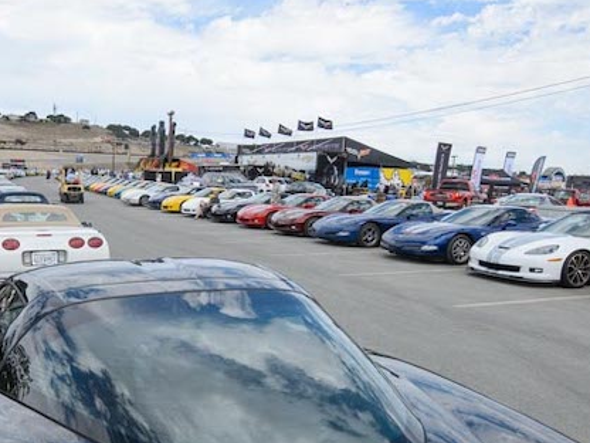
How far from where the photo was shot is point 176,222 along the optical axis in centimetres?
2418

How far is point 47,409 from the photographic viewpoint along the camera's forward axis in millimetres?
1926

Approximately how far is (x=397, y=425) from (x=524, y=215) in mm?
14152

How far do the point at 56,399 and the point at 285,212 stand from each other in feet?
60.7

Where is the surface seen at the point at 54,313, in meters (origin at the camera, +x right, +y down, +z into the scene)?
(-0.87, 0.33, 2.27)

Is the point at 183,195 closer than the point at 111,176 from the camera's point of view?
Yes

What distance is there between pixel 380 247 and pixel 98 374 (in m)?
15.4

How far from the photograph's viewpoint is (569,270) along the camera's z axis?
11.2 m

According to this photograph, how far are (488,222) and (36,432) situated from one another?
14178mm

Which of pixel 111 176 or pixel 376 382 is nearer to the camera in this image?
pixel 376 382

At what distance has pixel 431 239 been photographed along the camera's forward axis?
46.2 ft

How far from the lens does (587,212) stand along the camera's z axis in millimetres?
13358

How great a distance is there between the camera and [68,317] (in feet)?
7.30

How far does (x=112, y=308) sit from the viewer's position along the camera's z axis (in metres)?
2.27

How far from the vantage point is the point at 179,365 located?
2.05 m

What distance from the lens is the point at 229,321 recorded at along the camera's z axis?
7.65 feet

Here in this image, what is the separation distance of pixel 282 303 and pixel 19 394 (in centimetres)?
103

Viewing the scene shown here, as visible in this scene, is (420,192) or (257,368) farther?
(420,192)

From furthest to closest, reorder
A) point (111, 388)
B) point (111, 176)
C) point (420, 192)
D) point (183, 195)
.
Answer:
point (111, 176) → point (420, 192) → point (183, 195) → point (111, 388)

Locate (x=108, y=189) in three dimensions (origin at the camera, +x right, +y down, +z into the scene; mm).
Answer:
(-14652, -2433, 50060)

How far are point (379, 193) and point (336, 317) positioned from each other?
38.5 metres

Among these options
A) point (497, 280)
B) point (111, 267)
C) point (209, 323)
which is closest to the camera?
point (209, 323)

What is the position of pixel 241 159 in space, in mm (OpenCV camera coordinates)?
(-5858, -6363, 69711)
